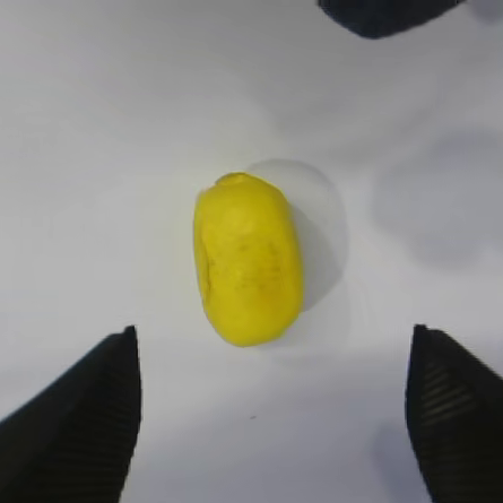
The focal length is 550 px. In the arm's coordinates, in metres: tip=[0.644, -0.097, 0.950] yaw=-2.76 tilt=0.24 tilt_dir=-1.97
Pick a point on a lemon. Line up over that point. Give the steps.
Lemon: at (249, 261)
Where the gripper would land: (230, 263)
Error right in the image ≈ 0.007 m
Error up in the image ≈ 0.001 m
Image right, in the arm's axes = (cos(yaw), sin(yaw)) = (cos(-2.76), sin(-2.76)) = (-0.928, -0.372)
Image up, in the arm's axes = (-sin(yaw), cos(yaw)) = (0.372, -0.928)
Move = error right × image right + error up × image up = 0.007 × (-0.928, -0.372) + 0.001 × (0.372, -0.928) = (-0.006, -0.004) m
Goal = tip + move = (0.644, -0.097) + (-0.006, -0.004) = (0.638, -0.101) m
Distance to move = √((-0.006)² + (-0.004)²) = 0.007 m
Lined up before moving (within 0.02 m)? 0.007 < 0.02, so yes
